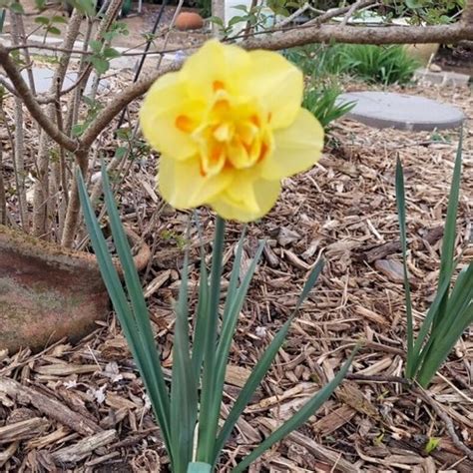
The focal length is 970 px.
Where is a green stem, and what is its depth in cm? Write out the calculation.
Pixel: (211, 354)
Edge pixels: (205, 462), (219, 217)
Size in pixels = √((219 − 205)² + (462 − 217)²) = 245 px
Real size ≈ 16.9 cm
Distance = focal length × real size ÷ size in pixels = 970 × 16.9 ÷ 245 = 66.9 cm
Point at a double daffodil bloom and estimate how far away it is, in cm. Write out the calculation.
Pixel: (230, 130)
Edge pixels: (164, 196), (295, 68)
Size in pixels = √((295 − 164)² + (196 − 68)²) = 183 px
Real size ≈ 10.7 cm
Distance = focal length × real size ÷ size in pixels = 970 × 10.7 ÷ 183 = 56.7 cm
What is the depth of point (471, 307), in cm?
76.2
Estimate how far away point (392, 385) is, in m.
0.826
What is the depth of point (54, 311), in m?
0.829
